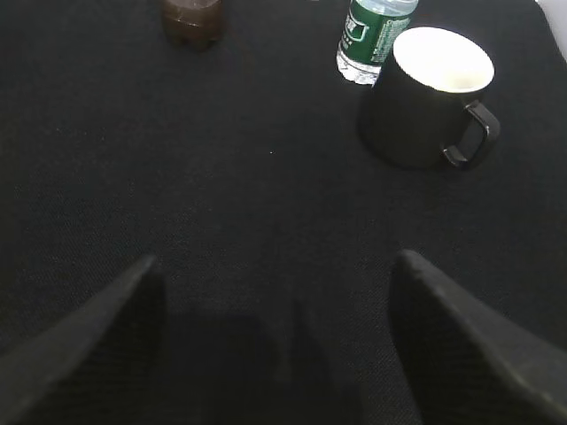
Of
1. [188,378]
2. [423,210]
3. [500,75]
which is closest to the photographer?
[188,378]

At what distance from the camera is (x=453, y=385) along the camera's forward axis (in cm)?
8.4

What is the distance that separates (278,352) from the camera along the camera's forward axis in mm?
270

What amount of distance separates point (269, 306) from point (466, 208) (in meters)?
0.18

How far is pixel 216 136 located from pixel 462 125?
20.0 centimetres

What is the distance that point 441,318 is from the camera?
0.09m

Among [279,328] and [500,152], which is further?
[500,152]

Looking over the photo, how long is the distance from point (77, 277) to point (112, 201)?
0.200ft

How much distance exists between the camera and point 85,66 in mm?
401

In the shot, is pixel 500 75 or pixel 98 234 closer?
pixel 98 234

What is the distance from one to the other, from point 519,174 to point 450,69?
0.11 m

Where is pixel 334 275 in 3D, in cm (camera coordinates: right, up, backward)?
(3.4, -5.6, -30.3)

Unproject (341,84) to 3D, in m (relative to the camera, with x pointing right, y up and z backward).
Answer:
(0.054, 0.108, -0.421)

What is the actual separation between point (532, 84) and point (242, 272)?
0.36 meters

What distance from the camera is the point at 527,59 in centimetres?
47.8

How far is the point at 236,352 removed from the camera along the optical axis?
0.27 metres

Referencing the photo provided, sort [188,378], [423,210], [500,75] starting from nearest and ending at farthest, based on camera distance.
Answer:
[188,378] < [423,210] < [500,75]

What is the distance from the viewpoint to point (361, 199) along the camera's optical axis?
343 millimetres

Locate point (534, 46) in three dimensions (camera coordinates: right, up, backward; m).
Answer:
(0.282, 0.170, -0.496)

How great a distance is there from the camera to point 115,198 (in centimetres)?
32.3

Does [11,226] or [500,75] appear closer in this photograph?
[11,226]

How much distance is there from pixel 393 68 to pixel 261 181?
134 millimetres

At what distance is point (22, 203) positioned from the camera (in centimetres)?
31.5
